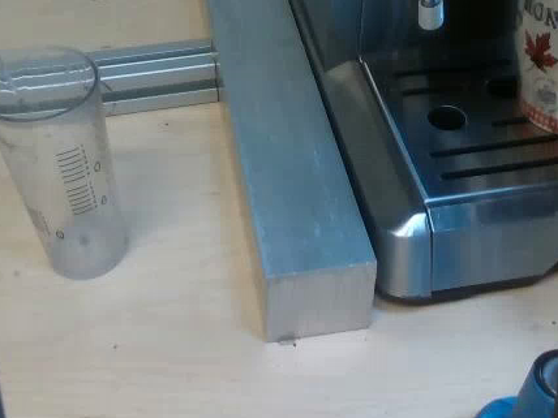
The depth at the printed scale at pixel column 81, row 182 is 35 centimeters.
The depth at the pale wooden tabletop at pixel column 150, row 367 is 36 centimeters.
The depth at the surface at column 261, row 289 is 36 centimeters.
The depth at the surface at column 133, row 271 is 40 centimeters.
The depth at the grey aluminium bar at pixel column 274, row 147 is 39 centimeters.
